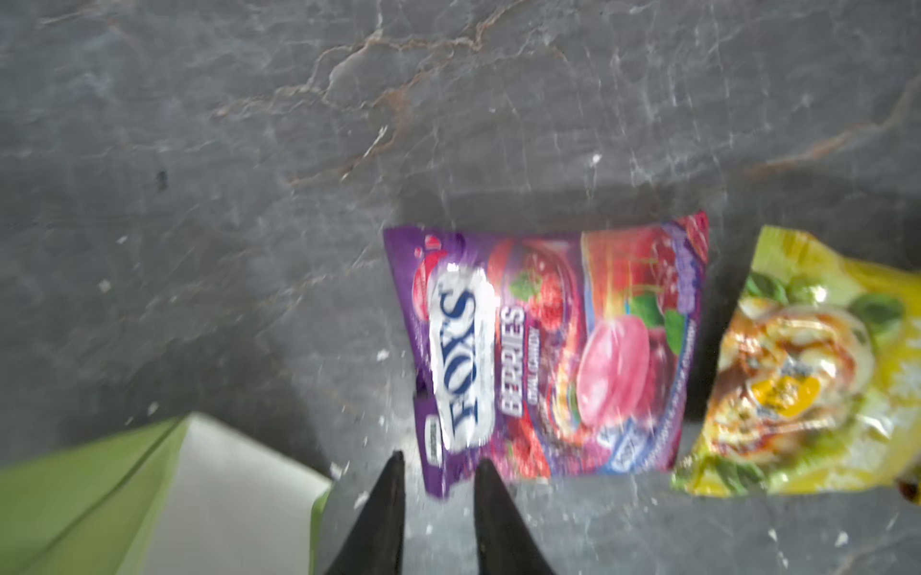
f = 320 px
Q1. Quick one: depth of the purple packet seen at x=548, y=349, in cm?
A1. 15.3 centimeters.

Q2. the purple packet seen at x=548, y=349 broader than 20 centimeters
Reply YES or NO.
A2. NO.

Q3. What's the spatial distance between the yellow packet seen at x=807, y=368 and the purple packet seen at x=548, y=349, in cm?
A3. 10.9 centimeters.

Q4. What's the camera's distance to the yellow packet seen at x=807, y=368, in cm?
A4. 14.0 centimeters.

